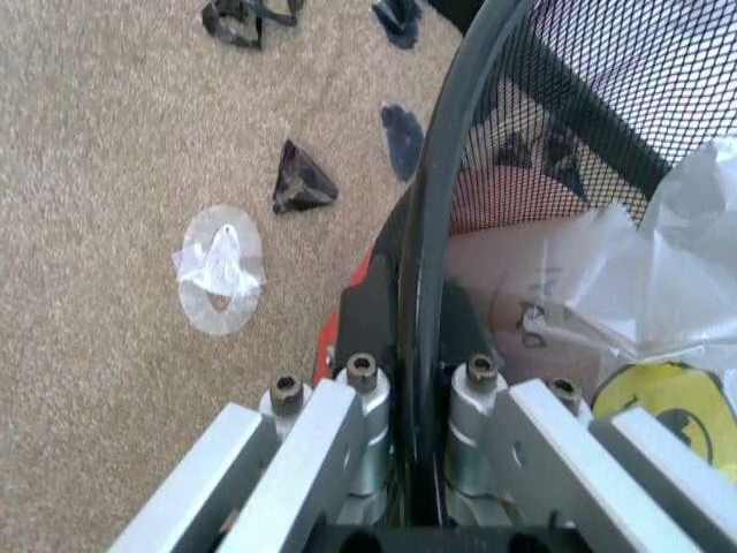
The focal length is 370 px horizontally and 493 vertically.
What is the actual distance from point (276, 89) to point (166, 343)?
0.202 m

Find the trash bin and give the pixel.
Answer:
(553, 139)

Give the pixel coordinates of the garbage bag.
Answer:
(668, 265)

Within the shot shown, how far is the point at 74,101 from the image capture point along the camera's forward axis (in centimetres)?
29.8

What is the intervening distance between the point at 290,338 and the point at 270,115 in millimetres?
160

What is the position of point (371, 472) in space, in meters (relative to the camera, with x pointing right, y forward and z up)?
(0.001, 0.090, -0.035)

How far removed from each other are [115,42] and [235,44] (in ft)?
0.320

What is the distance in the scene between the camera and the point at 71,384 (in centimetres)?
28.0

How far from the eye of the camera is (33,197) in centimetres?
28.3

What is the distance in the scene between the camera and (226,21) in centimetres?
34.7

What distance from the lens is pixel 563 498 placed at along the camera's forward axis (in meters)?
0.064

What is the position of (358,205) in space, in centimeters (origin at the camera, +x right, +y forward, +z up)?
(-0.9, 38.3, 5.5)

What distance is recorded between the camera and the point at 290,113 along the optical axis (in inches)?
14.38

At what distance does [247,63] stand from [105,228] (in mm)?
166

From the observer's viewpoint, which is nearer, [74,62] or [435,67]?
[74,62]

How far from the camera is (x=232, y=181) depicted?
1.109ft

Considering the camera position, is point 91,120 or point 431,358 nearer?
point 431,358

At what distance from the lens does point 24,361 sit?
27.1 centimetres

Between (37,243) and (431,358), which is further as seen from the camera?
(37,243)
